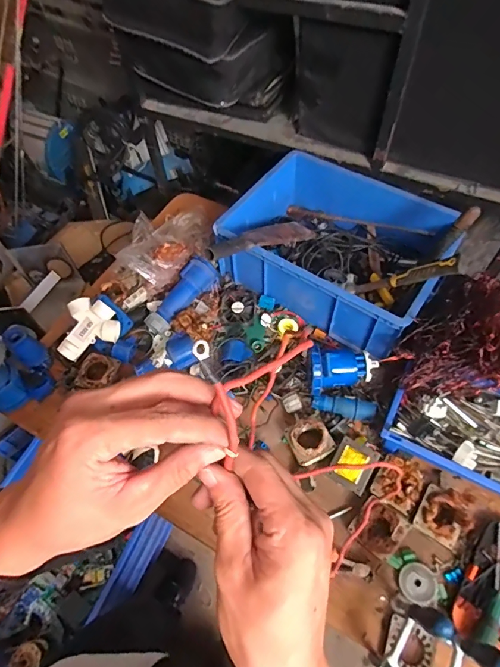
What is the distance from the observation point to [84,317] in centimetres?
93.8

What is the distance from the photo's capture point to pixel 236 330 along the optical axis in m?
0.981

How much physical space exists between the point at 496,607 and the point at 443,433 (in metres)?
0.286

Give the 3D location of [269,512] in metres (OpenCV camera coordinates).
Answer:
(0.010, 0.092, 0.210)

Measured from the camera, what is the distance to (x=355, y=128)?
1007 millimetres

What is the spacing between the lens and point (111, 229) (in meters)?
1.595

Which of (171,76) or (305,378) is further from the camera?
(171,76)

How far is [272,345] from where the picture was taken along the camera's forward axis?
0.960m

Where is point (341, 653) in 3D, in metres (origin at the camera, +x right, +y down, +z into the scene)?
(0.288, 1.007, 1.283)

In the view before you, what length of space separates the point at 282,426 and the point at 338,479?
0.156 m

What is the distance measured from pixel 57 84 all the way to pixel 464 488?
2.399 m

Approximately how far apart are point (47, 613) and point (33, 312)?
931 millimetres

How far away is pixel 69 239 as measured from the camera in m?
1.607

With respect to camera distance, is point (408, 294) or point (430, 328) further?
point (408, 294)

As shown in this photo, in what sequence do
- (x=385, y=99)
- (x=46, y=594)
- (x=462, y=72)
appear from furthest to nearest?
(x=46, y=594) → (x=385, y=99) → (x=462, y=72)

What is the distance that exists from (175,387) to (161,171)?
1.413 meters

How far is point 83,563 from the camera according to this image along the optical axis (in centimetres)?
122.4

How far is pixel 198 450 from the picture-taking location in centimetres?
22.0

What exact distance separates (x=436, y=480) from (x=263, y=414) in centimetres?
36.8

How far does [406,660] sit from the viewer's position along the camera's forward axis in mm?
670

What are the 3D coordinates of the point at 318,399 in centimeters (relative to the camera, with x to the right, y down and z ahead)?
(14.5, 14.1, 86.6)

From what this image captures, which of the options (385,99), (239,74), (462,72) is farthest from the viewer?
(239,74)

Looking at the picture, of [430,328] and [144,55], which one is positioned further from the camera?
[144,55]
